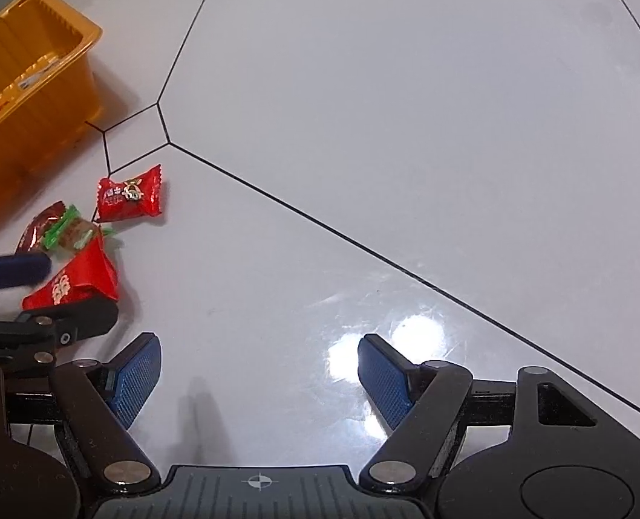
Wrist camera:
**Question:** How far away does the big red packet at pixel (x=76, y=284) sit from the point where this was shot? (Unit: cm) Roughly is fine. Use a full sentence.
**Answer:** The range from the camera to the big red packet at pixel (x=76, y=284) is 20 cm.

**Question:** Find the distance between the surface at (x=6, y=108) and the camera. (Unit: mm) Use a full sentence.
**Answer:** Relative to the camera, the surface at (x=6, y=108) sits at a depth of 220 mm.

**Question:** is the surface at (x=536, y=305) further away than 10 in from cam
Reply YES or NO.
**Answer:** NO

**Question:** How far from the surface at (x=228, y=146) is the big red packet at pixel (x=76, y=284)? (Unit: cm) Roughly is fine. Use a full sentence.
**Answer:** The segment joining the big red packet at pixel (x=76, y=284) and the surface at (x=228, y=146) has a length of 12 cm.

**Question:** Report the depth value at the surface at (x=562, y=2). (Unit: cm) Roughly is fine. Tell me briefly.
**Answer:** The surface at (x=562, y=2) sits 27 cm from the camera.

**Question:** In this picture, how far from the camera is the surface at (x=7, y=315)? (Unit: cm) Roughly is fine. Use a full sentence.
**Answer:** The z-distance from the camera to the surface at (x=7, y=315) is 23 cm.

